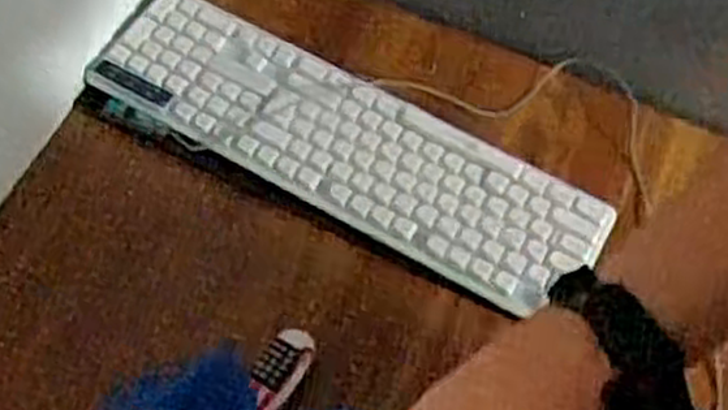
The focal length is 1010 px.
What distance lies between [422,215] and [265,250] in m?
0.127

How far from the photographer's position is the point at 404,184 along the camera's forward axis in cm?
79.2

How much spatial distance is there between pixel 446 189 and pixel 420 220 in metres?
0.036

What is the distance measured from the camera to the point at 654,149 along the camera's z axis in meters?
0.858

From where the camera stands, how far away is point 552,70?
86.4cm

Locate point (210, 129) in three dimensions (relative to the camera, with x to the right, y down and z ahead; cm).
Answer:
(-12.5, -6.1, 81.4)

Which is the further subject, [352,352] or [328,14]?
[328,14]

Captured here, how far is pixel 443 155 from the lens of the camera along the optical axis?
0.809 metres

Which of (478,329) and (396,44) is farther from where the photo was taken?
(396,44)

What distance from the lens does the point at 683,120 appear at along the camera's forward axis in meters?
0.864

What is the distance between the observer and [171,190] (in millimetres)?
815

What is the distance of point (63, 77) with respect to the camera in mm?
918

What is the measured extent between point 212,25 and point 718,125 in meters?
0.438

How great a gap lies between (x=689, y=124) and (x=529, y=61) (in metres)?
0.142

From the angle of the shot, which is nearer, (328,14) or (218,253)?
(218,253)

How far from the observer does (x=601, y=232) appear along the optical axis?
0.794 metres

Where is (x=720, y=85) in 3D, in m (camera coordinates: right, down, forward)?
(0.286, -0.097, 0.829)

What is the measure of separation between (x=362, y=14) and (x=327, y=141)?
156 millimetres

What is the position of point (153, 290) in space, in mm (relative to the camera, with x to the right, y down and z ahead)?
(-171, 70, 815)

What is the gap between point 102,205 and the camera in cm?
82.5

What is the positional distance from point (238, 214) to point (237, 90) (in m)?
0.107
